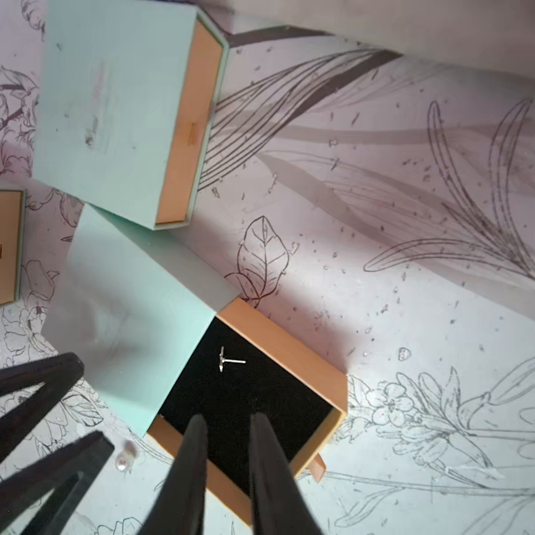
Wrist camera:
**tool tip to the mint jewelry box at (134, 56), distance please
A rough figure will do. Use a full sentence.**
Measured at the fingertips, my distance to the mint jewelry box at (134, 56) is 6 inches.

